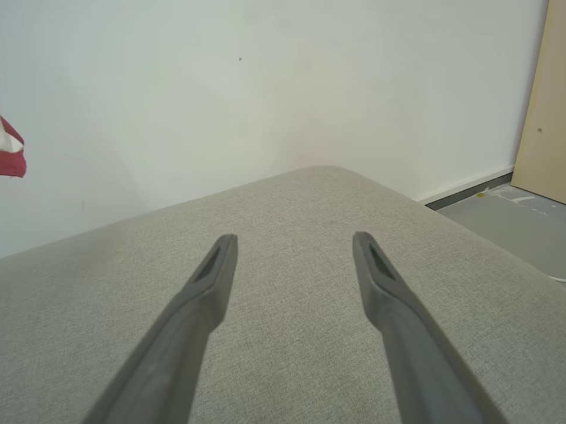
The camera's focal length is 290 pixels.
Between point 306,206 and point 183,166, which is at greater depth? Tell me briefly.

Measured from the camera, the farther of point 306,206 and point 183,166 is point 183,166.

I want to know how far point 167,263 is from the camera. Give it in cm. Tell me briefly.

From the viewpoint of this photo, point 167,263 is 31.7 centimeters away.

How far apart are point 300,83 and point 512,313 in real space, point to point (cm)? Tell me briefly.

Going straight from point 300,83 to point 512,313 covers 57.3 centimeters.

In the actual world, point 231,367 is how far from point 306,206 (cm)? Tell me briefly.

The distance of point 231,367 from point 306,206 is about 23.1 centimeters.

Order point 512,313 and point 300,83 by distance to the camera: which is closest? Tell me briefly.

Of point 512,313 and point 300,83, the shallower in depth is point 512,313.

Which has the lower depth value, point 231,367 or point 188,392? Tell me briefly.

Of point 231,367 and point 188,392, nearest the camera position is point 188,392.

